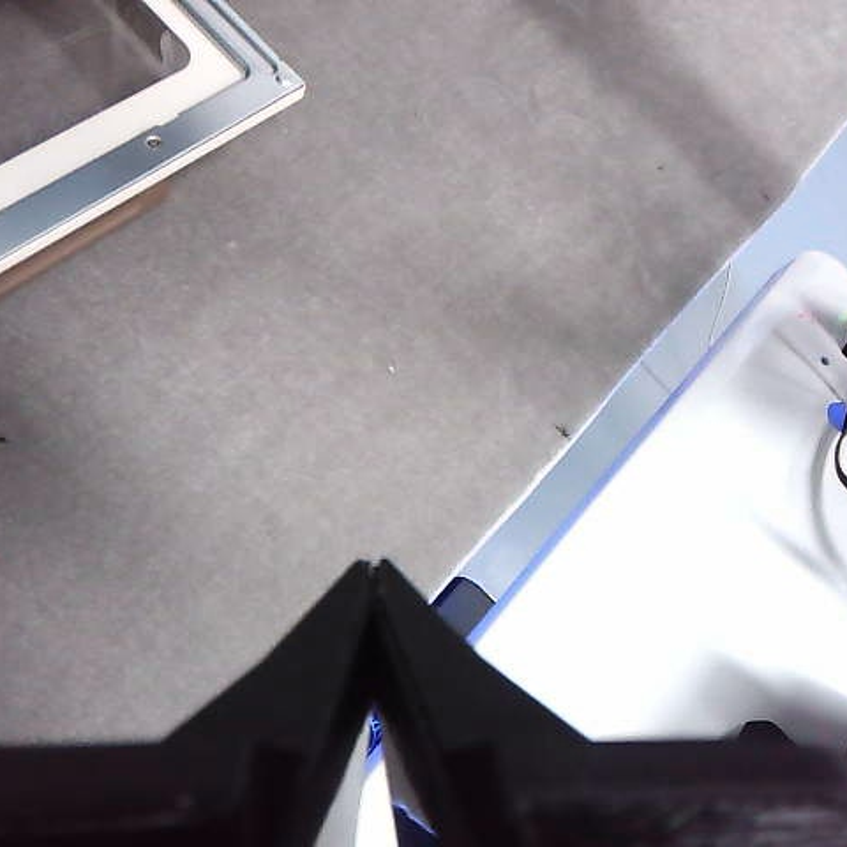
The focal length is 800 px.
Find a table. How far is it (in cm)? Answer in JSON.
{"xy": [325, 353], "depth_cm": 40.0}
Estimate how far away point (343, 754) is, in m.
0.096
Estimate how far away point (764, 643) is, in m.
0.414
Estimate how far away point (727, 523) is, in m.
0.432
